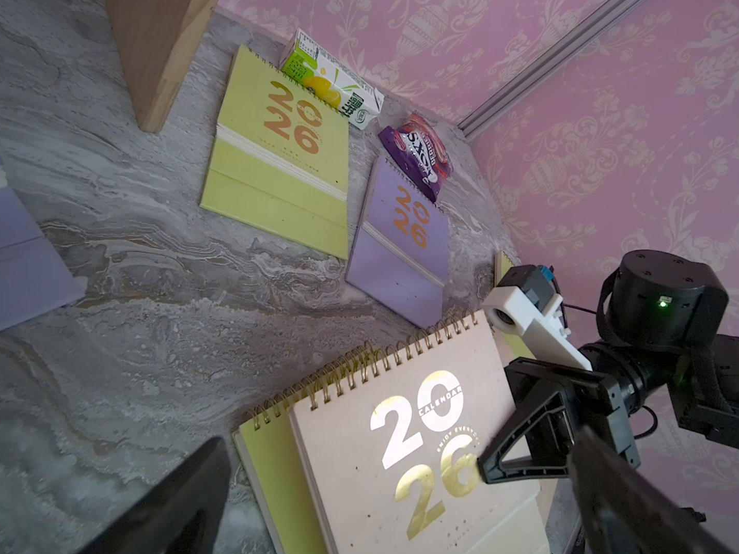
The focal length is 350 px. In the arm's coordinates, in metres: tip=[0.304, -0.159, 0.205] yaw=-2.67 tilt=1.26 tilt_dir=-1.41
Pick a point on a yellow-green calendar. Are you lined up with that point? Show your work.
Yellow-green calendar: at (277, 177)
Where the gripper would land if lowered vertically: (175, 501)
Offset right in the image ~ -0.002 m
Offset up in the image ~ 0.259 m
Image right, in the arm's axes = (cos(yaw), sin(yaw)) = (cos(-2.67), sin(-2.67)) = (-0.891, -0.454)
Image up, in the arm's axes = (-sin(yaw), cos(yaw)) = (0.454, -0.891)
Move = offset right * image right + offset up * image up = -0.002 * (-0.891, -0.454) + 0.259 * (0.454, -0.891) = (0.119, -0.230) m
Goal = tip + move = (0.304, -0.159) + (0.119, -0.230) = (0.423, -0.389) m
Distance to move = sqrt(0.119**2 + (-0.230)**2) = 0.259 m
Lined up (within 0.02 m)? 0.259 >= 0.02, so no
